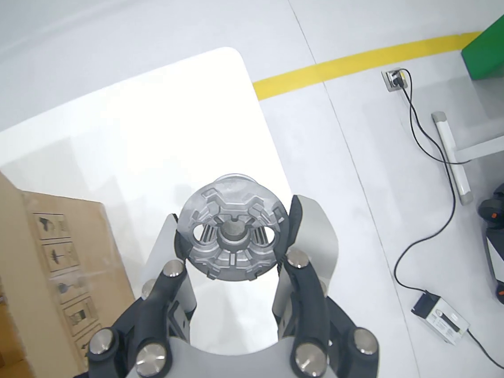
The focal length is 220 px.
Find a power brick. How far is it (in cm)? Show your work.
Position in the image: (442, 318)
Edge pixels: (419, 298), (462, 336)
Size in the image = sqrt((462 - 419)^2 + (336 - 298)^2) = 57 px
True size ≈ 25.0 cm
Depth = focal length * true size / size in the image = 220 * 25.0 / 57 = 96.5 cm
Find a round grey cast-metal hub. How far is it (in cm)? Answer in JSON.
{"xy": [233, 236], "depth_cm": 11.4}
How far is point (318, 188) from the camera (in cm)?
97.7
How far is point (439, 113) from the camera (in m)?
1.010
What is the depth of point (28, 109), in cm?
100.8
